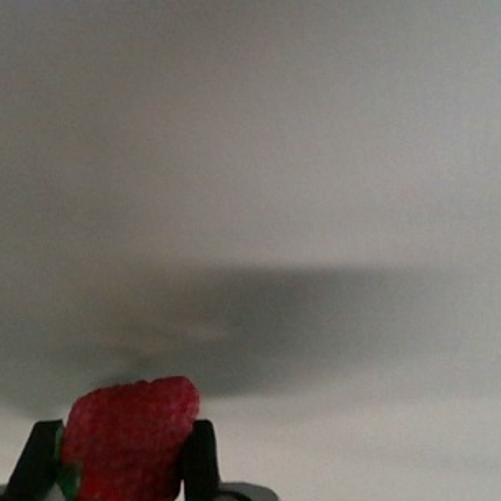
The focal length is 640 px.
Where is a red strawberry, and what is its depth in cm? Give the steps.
Location: (125, 432)
Endpoints: (62, 435), (178, 464)
Size in the image = √((178 − 62)² + (464 − 435)²) = 120 px
Physical size ≈ 2.7 cm
Distance from the camera = focal length × physical size ÷ size in the image = 640 × 2.7 ÷ 120 = 14.4 cm
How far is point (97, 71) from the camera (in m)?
0.11
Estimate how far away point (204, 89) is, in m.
0.12
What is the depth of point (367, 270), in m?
0.14
